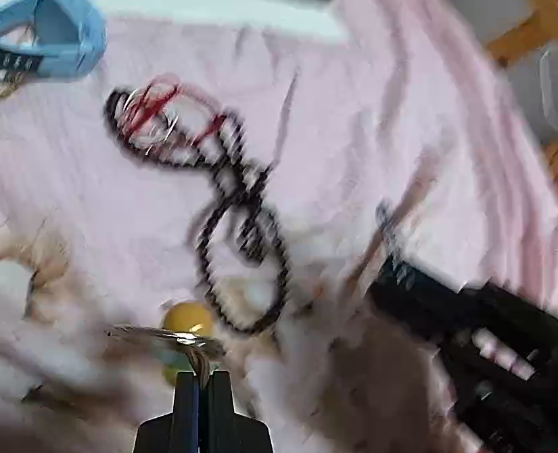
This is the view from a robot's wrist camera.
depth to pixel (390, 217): 30.3 cm
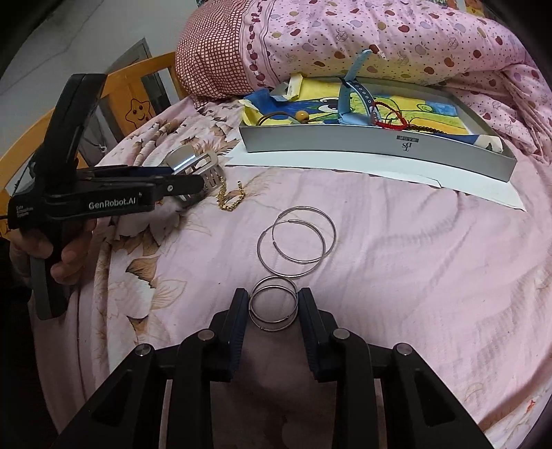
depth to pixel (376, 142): 17.4 cm
